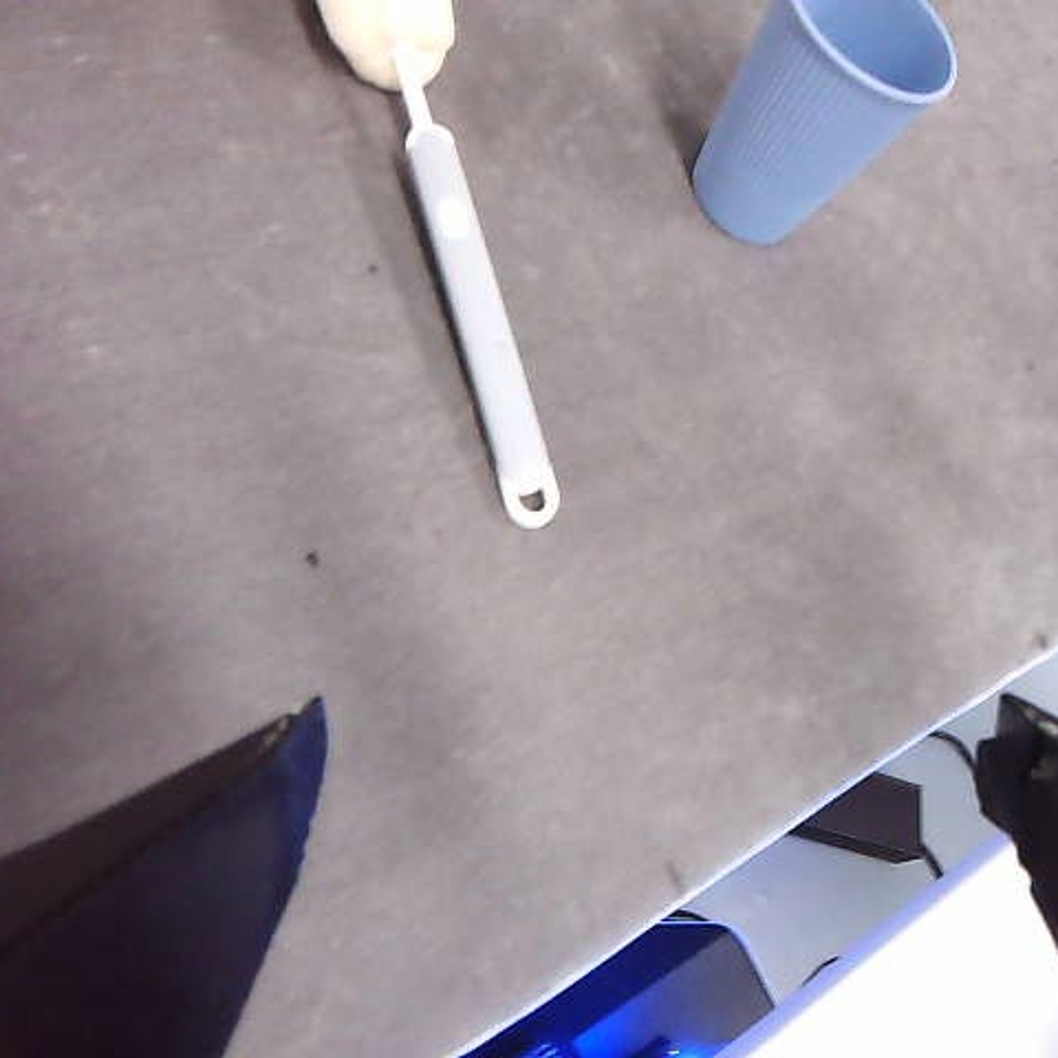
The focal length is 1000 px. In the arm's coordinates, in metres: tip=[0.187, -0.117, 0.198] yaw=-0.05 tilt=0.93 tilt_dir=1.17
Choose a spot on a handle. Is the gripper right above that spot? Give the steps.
Handle: at (527, 486)
Where the gripper would land: (384, 917)
Offset right in the image ≈ 0.031 m
Offset up in the image ≈ 0.144 m
Image right, in the arm's axes = (cos(yaw), sin(yaw)) = (cos(-0.05), sin(-0.05)) = (0.999, -0.050)
Image up, in the arm's axes = (-sin(yaw), cos(yaw)) = (0.050, 0.999)
Move = offset right · image right + offset up · image up = 0.031 · (0.999, -0.050) + 0.144 · (0.050, 0.999) = (0.038, 0.142) m
Target = tip + move = (0.187, -0.117) + (0.038, 0.142) = (0.225, 0.025) m
Length of the move = √(0.038² + 0.142²) = 0.147 m
Lined up (within 0.02 m)? 0.147 ≥ 0.02, so no
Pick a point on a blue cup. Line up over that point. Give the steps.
Blue cup: at (836, 76)
Where the gripper would land: (384, 917)
Offset right in the image ≈ 0.119 m
Offset up in the image ≈ 0.301 m
Image right, in the arm's axes = (cos(yaw), sin(yaw)) = (cos(-0.05), sin(-0.05)) = (0.999, -0.050)
Image up, in the arm's axes = (-sin(yaw), cos(yaw)) = (0.050, 0.999)
Move = offset right · image right + offset up · image up = 0.119 · (0.999, -0.050) + 0.301 · (0.050, 0.999) = (0.134, 0.295) m
Target = tip + move = (0.187, -0.117) + (0.134, 0.295) = (0.321, 0.178) m
Length of the move = √(0.134² + 0.295²) = 0.324 m
Already lined up (within 0.02 m)? 0.324 ≥ 0.02, so no
